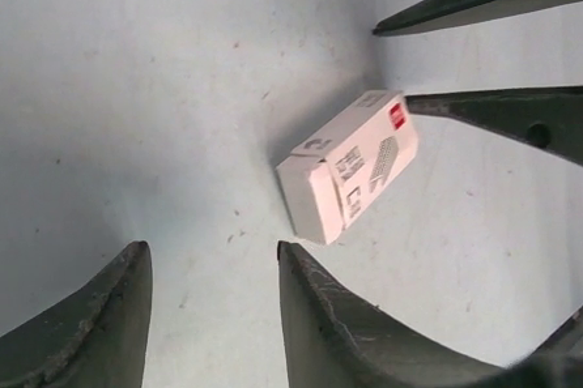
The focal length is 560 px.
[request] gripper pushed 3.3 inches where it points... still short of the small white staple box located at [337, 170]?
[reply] No
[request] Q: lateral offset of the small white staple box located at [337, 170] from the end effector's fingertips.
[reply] 4 centimeters to the right
